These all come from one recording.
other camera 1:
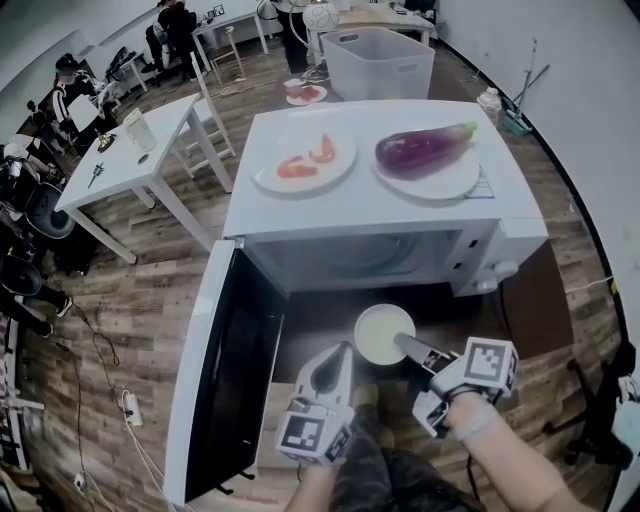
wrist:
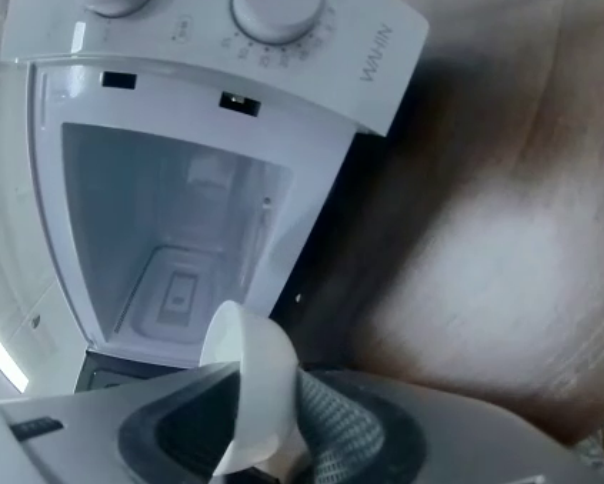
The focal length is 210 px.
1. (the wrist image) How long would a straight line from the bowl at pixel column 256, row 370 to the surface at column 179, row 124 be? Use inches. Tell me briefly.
Estimated: 6 inches.
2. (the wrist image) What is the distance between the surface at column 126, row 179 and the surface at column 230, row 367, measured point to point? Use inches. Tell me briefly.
Estimated: 11 inches.
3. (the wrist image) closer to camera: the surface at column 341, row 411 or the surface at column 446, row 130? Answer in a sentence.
The nearer one is the surface at column 341, row 411.
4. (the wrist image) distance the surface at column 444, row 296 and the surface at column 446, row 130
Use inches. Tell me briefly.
Close to 3 inches.
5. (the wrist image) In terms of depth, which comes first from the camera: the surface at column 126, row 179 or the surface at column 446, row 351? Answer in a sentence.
The surface at column 446, row 351 is the nearer one.
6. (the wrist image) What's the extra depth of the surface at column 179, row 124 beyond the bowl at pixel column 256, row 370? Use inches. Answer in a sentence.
That's about 1 inch.
